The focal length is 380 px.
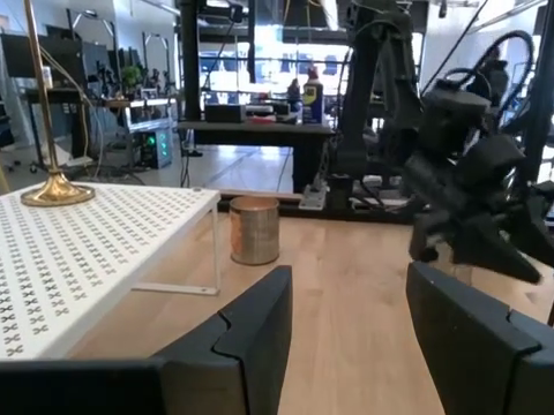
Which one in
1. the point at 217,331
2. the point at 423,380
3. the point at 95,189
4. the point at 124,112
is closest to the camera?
the point at 217,331

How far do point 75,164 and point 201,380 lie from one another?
171.70 inches

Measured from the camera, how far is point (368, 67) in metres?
0.627

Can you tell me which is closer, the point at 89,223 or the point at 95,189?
the point at 89,223

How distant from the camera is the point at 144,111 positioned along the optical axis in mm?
4805

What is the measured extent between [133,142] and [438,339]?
15.731ft

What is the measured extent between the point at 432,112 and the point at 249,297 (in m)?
0.381

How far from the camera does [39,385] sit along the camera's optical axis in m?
0.038

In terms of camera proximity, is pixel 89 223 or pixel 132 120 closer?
pixel 89 223

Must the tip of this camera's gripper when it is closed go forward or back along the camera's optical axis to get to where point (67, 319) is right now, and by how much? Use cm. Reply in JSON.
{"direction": "forward", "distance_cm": 10.1}

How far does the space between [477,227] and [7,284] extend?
372 mm

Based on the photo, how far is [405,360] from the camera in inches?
14.56

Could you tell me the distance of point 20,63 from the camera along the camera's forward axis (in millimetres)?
3861

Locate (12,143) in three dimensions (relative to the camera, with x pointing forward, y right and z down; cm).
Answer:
(429.6, -284.5, -69.1)

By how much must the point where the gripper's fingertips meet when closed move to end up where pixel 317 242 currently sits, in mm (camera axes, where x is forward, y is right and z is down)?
(551, 53, 42)

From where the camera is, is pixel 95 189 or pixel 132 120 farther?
pixel 132 120

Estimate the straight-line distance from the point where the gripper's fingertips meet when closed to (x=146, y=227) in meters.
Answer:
0.267

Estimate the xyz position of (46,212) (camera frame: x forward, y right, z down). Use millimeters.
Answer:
(376, -218, 5)

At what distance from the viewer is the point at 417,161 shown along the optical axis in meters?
0.435

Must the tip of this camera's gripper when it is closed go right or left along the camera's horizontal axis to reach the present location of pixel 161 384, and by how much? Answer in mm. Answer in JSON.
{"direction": "left", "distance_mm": 32}

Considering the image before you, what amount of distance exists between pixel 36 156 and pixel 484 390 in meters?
4.978

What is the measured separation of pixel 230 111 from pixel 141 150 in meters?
3.814

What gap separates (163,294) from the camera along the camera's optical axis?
1.625ft

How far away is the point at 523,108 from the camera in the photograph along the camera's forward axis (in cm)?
65.8

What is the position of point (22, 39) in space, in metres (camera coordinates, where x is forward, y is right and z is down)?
(3.811, -2.423, -1.608)

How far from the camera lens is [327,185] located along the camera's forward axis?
78.5 cm

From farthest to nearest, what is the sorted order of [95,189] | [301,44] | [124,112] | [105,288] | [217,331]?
[124,112] → [301,44] → [95,189] → [105,288] → [217,331]
